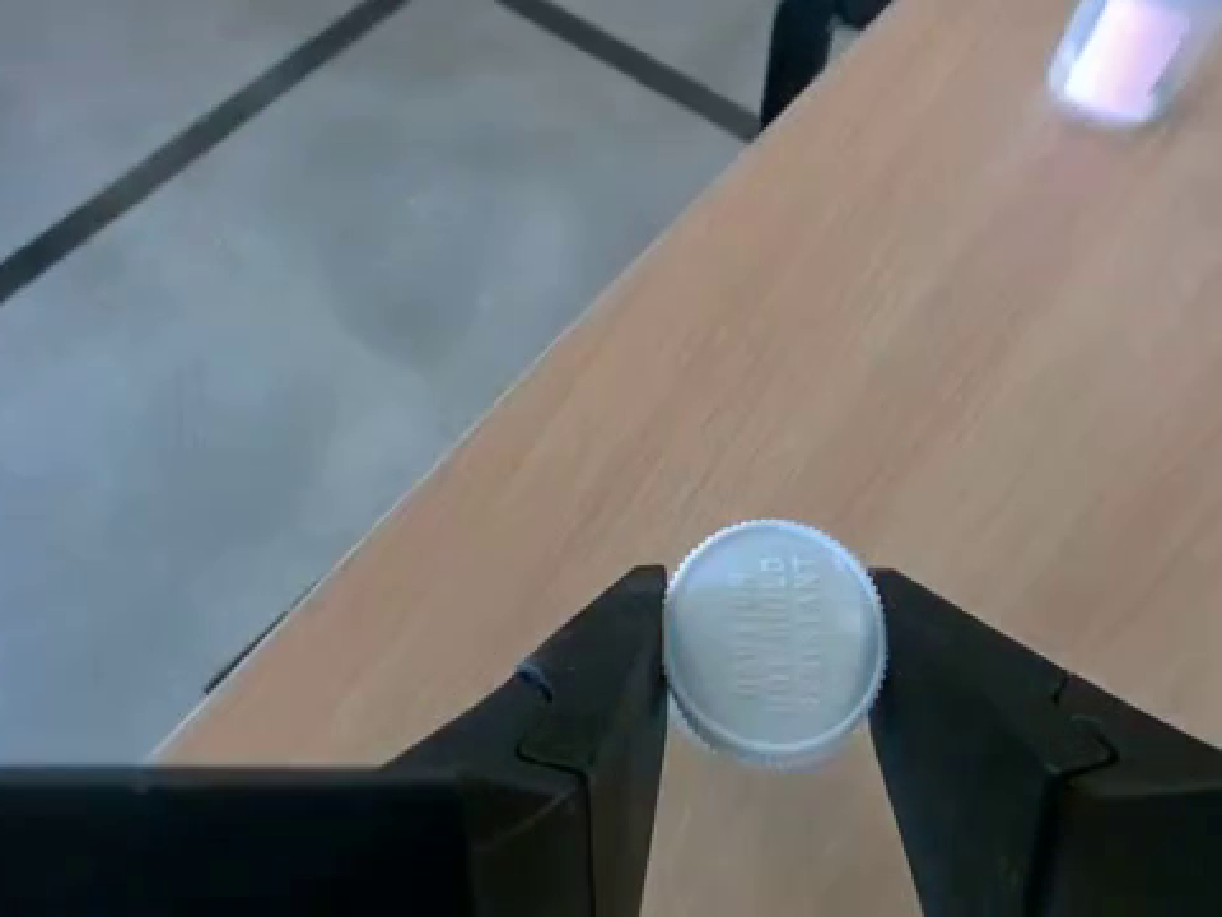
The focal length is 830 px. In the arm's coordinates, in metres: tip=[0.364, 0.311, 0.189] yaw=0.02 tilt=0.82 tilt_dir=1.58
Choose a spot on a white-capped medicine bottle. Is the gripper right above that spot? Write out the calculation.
White-capped medicine bottle: at (775, 645)
Spot straight below the gripper: (779, 609)
Gap right in the picture ≈ -0.002 m
Gap up in the picture ≈ -0.008 m
Picture right, in the arm's axes = (cos(yaw), sin(yaw)) = (cos(0.02), sin(0.02)) = (1.000, 0.020)
Picture up, in the arm's axes = (-sin(yaw), cos(yaw)) = (-0.020, 1.000)
Move = gap right · picture right + gap up · picture up = -0.002 · (1.000, 0.020) + (-0.008) · (-0.020, 1.000) = (-0.002, -0.008) m
Goal = tip + move = (0.364, 0.311) + (-0.002, -0.008) = (0.362, 0.303) m
Length of the move = √((-0.002)² + (-0.008)²) = 0.008 m
Lined up (within 0.02 m)? 0.008 < 0.02, so yes
